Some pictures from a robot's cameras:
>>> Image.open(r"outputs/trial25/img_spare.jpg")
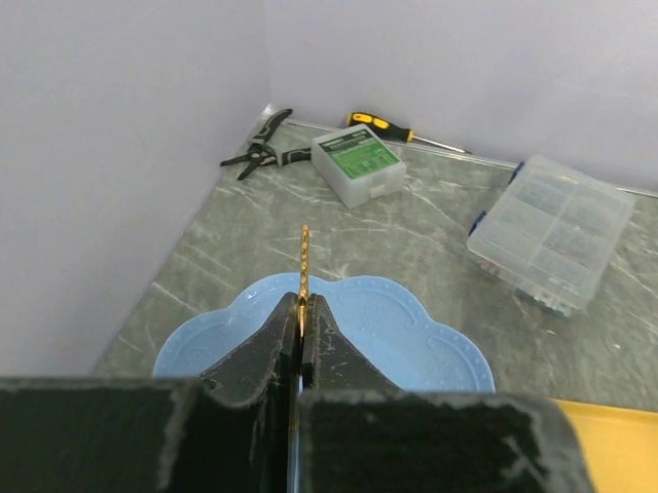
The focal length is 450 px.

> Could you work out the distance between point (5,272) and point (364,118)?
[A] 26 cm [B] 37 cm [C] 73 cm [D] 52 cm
D
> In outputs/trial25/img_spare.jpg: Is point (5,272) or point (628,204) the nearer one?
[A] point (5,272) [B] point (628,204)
A
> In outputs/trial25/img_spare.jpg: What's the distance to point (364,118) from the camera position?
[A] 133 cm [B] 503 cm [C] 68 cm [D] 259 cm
C
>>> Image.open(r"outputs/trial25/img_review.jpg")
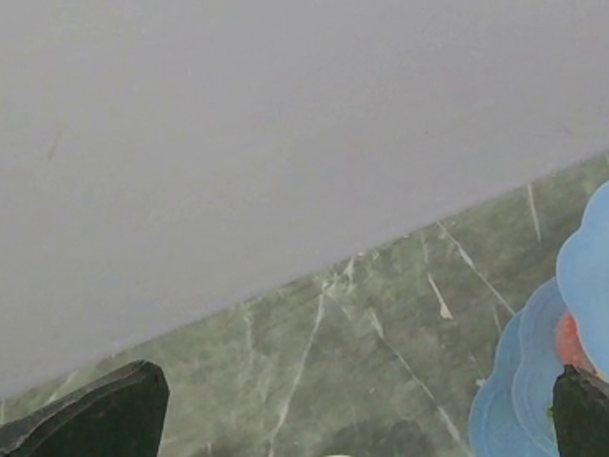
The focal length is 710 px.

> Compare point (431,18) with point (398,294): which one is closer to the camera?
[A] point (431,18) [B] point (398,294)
A
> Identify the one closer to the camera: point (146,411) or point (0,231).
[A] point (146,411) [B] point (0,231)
A
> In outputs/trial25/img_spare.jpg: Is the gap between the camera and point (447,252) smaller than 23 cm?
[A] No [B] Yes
A
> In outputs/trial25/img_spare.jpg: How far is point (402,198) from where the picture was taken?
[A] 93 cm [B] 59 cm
B
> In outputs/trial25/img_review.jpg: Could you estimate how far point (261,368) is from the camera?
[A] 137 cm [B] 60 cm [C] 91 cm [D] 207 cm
B
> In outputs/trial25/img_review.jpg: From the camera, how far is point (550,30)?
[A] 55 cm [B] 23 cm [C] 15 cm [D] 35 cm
A
